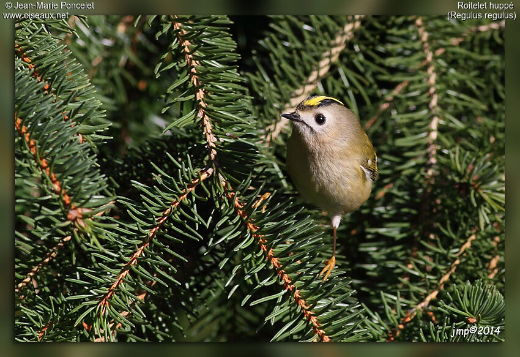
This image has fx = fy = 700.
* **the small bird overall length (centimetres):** 8.2
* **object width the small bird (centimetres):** 3.9
